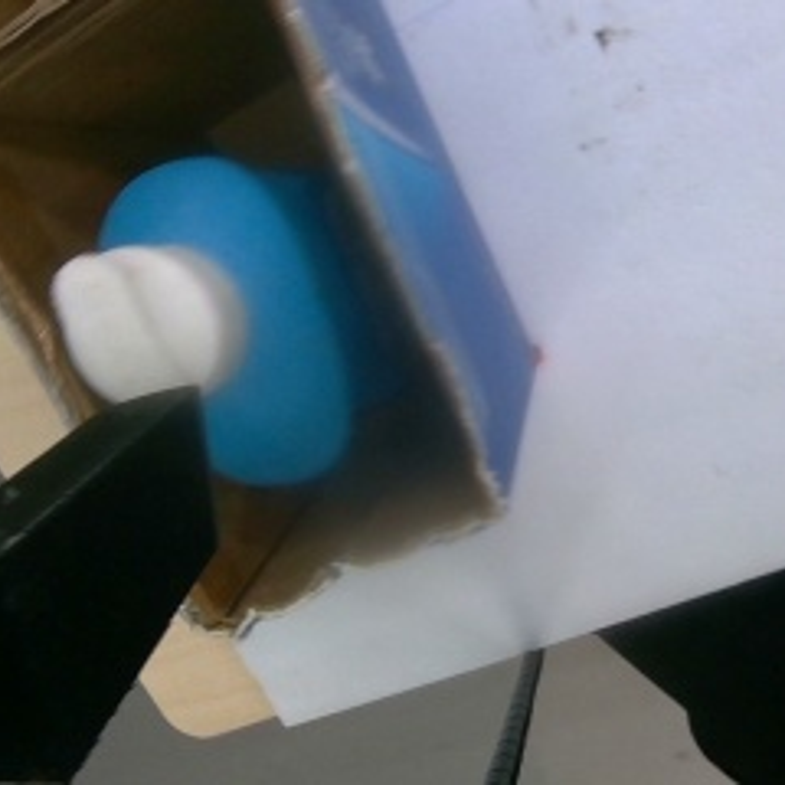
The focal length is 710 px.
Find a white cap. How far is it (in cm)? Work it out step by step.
Location: (148, 325)
Edges: (65, 332), (239, 306)
Span in the image = √((239 − 65)² + (332 − 306)²) = 176 px
Physical span ≈ 3.3 cm
Distance from the camera = focal length × physical span / span in the image = 710 × 3.3 / 176 = 13.3 cm
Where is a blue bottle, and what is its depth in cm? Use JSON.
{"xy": [250, 322], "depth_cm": 15.6}
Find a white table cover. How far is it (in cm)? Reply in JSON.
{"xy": [757, 246], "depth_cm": 30.5}
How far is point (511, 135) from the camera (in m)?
0.303
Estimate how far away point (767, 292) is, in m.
0.310
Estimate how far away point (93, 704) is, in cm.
7.3
